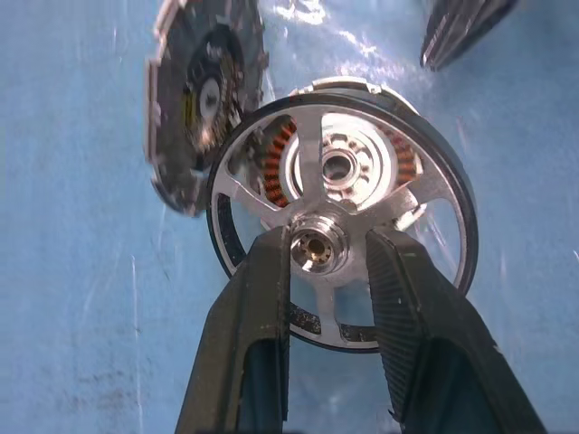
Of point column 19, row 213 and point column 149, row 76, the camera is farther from point column 19, row 213.
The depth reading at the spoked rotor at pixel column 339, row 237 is 102 millimetres.
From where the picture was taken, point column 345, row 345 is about 119 millimetres away.
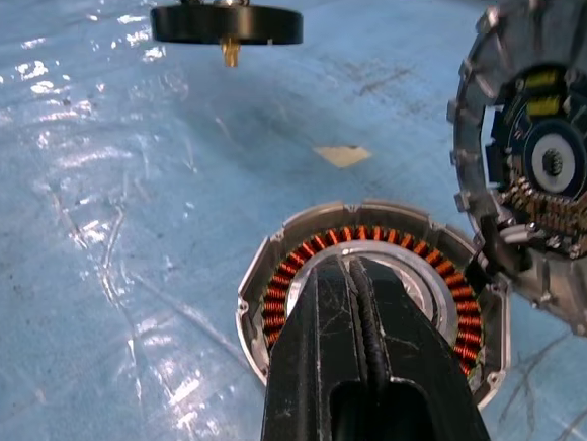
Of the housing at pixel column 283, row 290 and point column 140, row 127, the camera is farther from point column 140, row 127.
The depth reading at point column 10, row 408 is 149 millimetres.
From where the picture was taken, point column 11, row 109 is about 300 millimetres away.
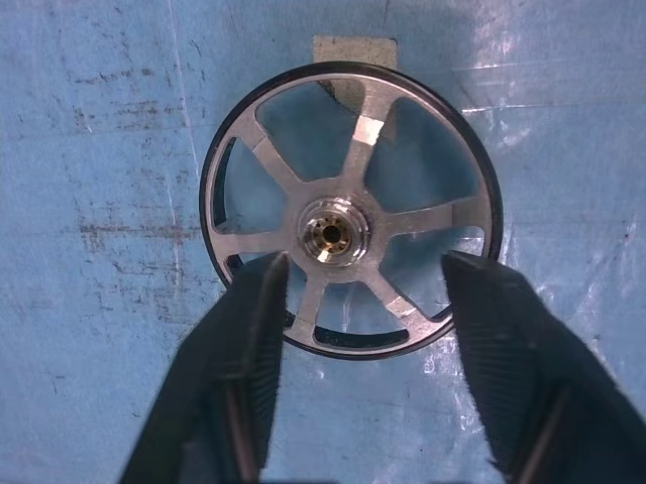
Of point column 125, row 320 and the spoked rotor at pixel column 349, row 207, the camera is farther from point column 125, row 320.
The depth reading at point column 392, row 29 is 111 millimetres.
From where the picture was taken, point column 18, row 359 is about 196 millimetres away.
